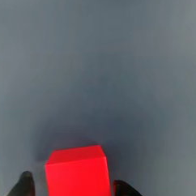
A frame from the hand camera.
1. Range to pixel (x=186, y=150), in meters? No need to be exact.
0.16 m or so.
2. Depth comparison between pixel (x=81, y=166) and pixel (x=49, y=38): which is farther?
Pixel (x=49, y=38) lies farther out.
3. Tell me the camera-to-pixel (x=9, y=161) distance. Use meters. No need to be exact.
0.15 m from the camera.
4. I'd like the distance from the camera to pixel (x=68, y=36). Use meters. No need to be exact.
I'd estimate 0.16 m.
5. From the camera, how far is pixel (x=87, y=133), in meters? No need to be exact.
0.16 m from the camera.
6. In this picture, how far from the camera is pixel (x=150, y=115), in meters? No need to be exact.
0.16 m or so.
